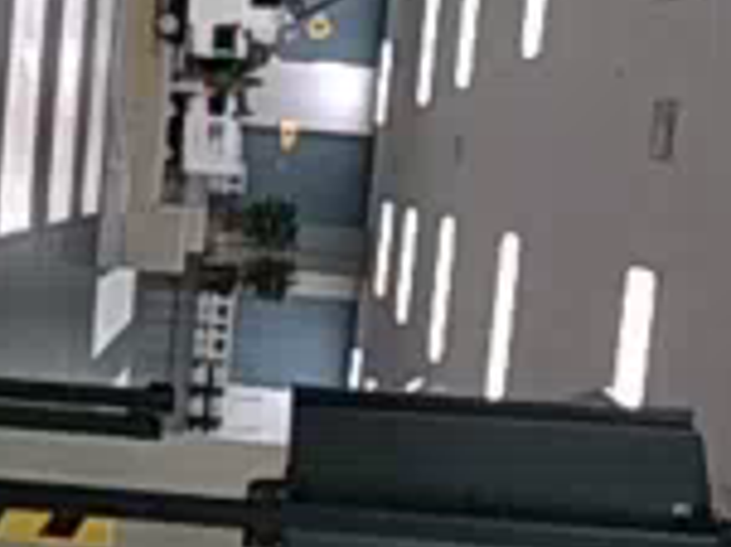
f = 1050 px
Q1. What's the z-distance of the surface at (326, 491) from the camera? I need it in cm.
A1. 173.2

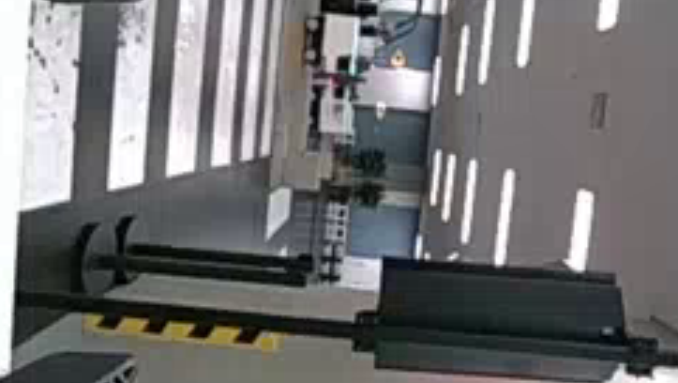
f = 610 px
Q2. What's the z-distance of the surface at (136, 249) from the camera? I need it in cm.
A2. 276.1

